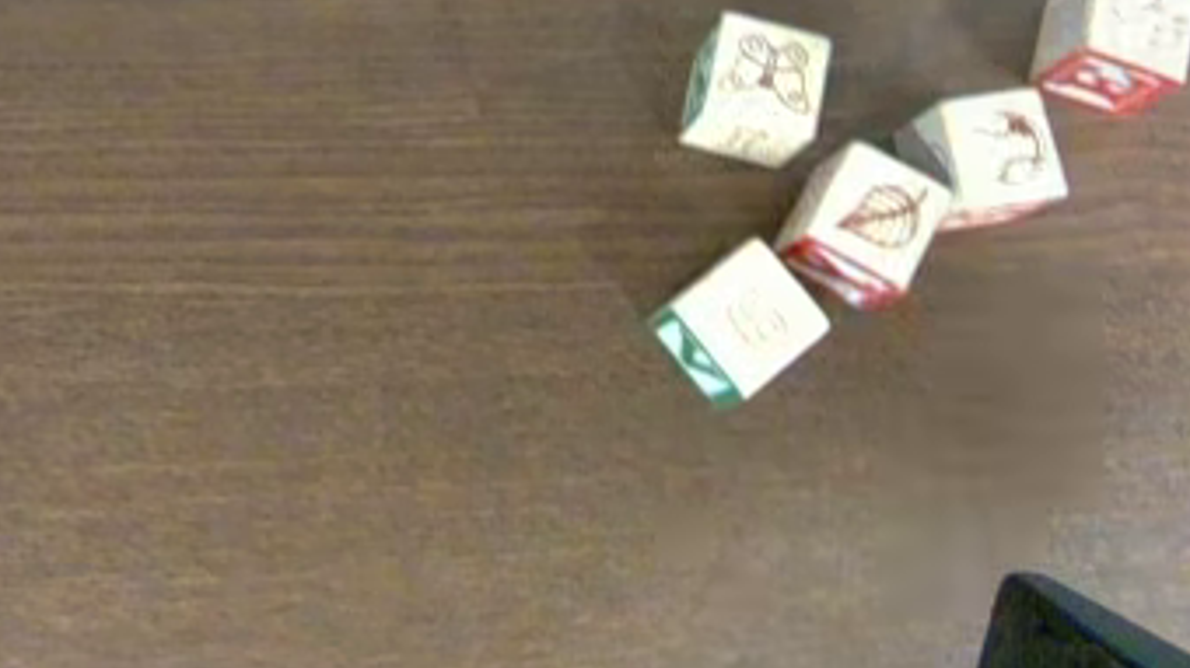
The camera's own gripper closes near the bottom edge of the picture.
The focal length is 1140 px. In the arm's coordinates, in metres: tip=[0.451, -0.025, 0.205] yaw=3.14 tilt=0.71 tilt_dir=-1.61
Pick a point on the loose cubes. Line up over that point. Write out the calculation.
Loose cubes: at (848, 215)
Spot straight below the gripper: (404, 576)
Offset right in the image ≈ 0.115 m
Offset up in the image ≈ 0.093 m
Image right, in the arm's axes = (cos(yaw), sin(yaw)) = (cos(3.14), sin(3.14)) = (-1.000, 0.002)
Image up, in the arm's axes = (-sin(yaw), cos(yaw)) = (-0.002, -1.000)
Move = offset right × image right + offset up × image up = 0.115 × (-1.000, 0.002) + 0.093 × (-0.002, -1.000) = (-0.115, -0.093) m
Goal = tip + move = (0.451, -0.025) + (-0.115, -0.093) = (0.336, -0.118) m
Length of the move = √((-0.115)² + (-0.093)²) = 0.148 m
Already lined up (within 0.02 m)? 0.148 ≥ 0.02, so no
